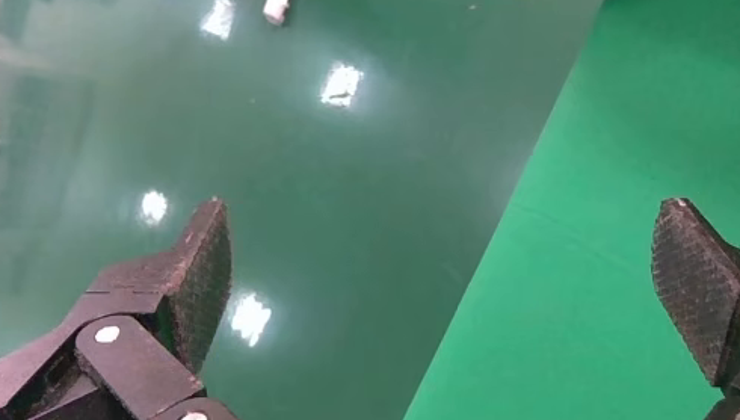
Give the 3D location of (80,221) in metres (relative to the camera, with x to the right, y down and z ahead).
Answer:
(-0.772, 0.029, 1.799)

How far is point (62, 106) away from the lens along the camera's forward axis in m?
1.939

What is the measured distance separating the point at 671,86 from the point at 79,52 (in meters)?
1.969

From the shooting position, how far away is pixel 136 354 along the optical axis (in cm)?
10.4

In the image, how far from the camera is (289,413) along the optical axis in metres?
1.335

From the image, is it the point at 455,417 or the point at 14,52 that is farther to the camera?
the point at 14,52

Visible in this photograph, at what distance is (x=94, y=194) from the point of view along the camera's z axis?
179.0 cm

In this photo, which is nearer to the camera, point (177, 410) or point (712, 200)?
point (177, 410)

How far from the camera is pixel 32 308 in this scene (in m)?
1.852

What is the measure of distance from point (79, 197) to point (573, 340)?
1.730m

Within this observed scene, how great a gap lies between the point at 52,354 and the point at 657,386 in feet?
0.935

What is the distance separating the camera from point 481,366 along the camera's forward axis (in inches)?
15.09

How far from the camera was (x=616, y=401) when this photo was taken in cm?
32.5

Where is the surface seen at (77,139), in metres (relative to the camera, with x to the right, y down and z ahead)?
(-0.816, -0.199, 1.873)

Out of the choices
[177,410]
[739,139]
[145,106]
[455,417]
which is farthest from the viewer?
[145,106]

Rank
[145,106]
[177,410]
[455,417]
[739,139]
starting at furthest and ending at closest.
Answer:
[145,106] > [455,417] > [739,139] > [177,410]

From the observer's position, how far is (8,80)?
209.8cm

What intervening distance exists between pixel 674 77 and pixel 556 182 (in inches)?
3.16

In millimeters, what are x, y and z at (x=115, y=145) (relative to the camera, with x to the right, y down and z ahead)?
(-683, -175, 1800)

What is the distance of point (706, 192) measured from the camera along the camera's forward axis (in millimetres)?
301

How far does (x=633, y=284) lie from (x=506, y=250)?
2.97 inches

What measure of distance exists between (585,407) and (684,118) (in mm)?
154

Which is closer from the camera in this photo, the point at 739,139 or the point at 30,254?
the point at 739,139
